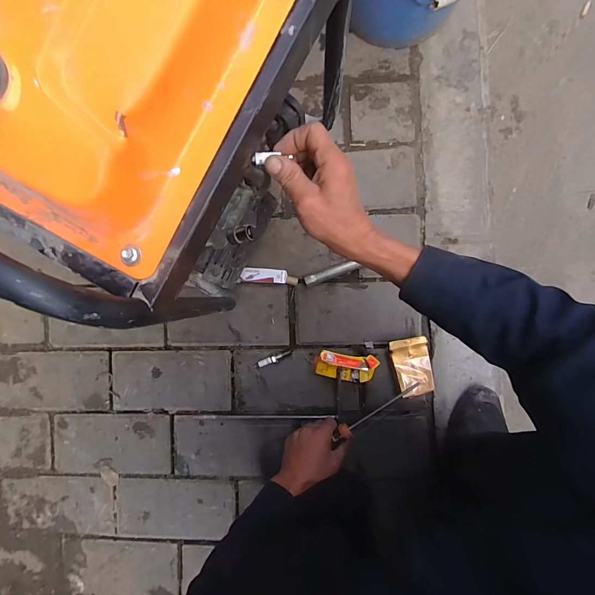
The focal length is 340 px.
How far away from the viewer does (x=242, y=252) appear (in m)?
0.531

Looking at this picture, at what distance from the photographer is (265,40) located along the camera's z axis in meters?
0.263

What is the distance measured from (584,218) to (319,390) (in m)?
0.746

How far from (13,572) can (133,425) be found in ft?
1.414

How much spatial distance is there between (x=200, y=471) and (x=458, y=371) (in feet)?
1.766

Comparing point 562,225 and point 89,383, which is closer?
point 89,383

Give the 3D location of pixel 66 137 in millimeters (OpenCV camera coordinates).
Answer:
(-151, -105, 219)

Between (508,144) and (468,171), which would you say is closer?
(468,171)

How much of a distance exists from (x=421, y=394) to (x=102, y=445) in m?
0.637

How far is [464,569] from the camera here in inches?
22.28

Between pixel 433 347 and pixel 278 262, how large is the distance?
13.15 inches

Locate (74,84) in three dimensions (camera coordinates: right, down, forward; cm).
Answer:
(-14.1, -13.5, 21.3)

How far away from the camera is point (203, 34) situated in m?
0.239

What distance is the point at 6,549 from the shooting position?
28.14 inches

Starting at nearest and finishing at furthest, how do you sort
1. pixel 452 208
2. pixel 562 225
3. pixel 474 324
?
pixel 474 324, pixel 452 208, pixel 562 225

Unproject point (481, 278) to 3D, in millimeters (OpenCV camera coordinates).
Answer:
(176, -18, 321)

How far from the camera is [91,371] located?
0.675 meters

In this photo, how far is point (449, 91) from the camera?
634mm

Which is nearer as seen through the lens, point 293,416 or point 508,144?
point 293,416

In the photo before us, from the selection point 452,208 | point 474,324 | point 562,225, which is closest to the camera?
point 474,324

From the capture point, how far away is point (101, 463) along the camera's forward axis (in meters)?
0.682

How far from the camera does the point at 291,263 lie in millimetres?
648

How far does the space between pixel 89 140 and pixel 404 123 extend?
580 millimetres
